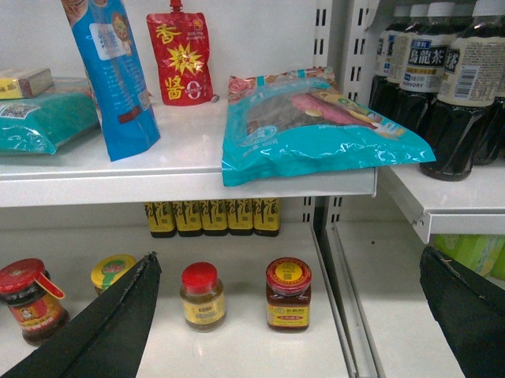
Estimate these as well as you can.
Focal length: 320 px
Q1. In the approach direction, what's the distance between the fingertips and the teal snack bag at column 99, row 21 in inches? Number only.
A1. 11.4

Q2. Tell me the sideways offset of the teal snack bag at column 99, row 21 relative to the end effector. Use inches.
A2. 6.6 to the left

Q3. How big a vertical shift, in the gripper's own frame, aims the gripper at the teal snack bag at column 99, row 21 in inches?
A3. 2.4 up

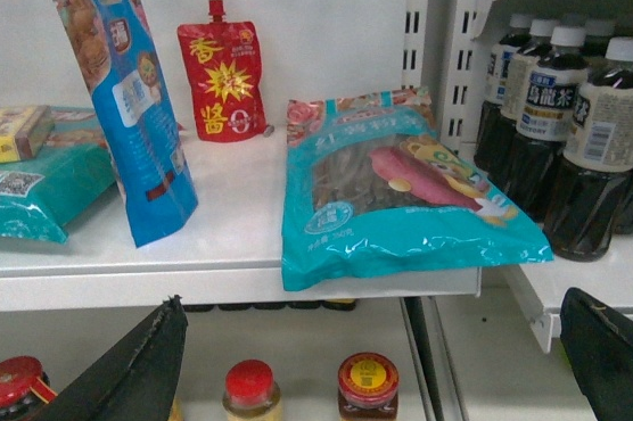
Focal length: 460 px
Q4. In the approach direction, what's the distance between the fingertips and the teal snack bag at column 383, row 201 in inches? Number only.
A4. 10.2

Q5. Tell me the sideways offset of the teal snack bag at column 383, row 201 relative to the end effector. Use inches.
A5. 1.5 to the right

